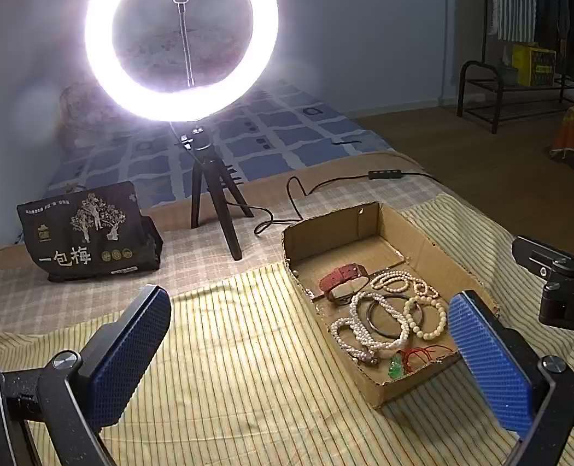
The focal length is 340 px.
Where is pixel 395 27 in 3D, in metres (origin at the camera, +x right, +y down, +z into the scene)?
(0.639, -1.207, 1.653)

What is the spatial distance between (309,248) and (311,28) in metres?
1.534

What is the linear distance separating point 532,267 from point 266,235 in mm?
441

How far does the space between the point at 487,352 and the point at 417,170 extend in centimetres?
66.7

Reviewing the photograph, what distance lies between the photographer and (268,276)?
0.476 metres

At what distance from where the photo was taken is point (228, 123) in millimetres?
1077

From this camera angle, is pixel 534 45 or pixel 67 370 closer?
pixel 67 370

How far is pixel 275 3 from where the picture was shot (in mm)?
372

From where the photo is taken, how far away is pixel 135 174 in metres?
0.827

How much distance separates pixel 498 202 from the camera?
3.644 ft

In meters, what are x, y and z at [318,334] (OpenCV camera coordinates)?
(0.037, 0.122, 0.390)

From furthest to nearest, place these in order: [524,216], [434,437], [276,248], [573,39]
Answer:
[573,39] > [524,216] > [276,248] > [434,437]

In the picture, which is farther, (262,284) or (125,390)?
(262,284)

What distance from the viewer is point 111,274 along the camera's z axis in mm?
500

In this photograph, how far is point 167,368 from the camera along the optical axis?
1.199 ft

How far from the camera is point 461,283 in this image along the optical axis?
14.40 inches

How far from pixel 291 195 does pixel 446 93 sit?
194.6 centimetres

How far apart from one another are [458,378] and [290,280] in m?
0.257

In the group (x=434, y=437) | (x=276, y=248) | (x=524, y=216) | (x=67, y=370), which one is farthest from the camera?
(x=524, y=216)

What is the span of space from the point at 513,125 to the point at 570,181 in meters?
0.703

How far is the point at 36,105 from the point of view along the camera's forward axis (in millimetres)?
821

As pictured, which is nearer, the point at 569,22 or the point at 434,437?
the point at 434,437

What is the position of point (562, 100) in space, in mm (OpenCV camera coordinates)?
(2475, -1113, 2097)
